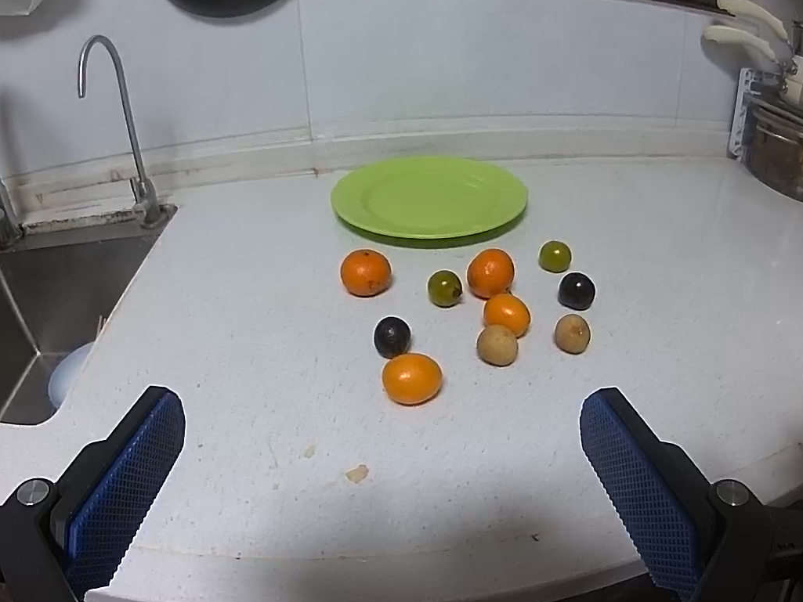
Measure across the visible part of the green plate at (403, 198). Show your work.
Physical size ≈ 21.9 cm
Opposite edges: (331, 198), (526, 198)
Size in pixels = 526 - 331 = 195 px
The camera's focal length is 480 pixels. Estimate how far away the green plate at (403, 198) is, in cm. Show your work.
Depth = focal length · physical size / size in pixels = 480 · 21.9 / 195 = 53.9 cm
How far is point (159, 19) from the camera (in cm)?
54.8
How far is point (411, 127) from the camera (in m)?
0.659
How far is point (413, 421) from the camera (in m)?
0.286
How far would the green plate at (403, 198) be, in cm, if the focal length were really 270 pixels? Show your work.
Depth = focal length · physical size / size in pixels = 270 · 21.9 / 195 = 30.3 cm
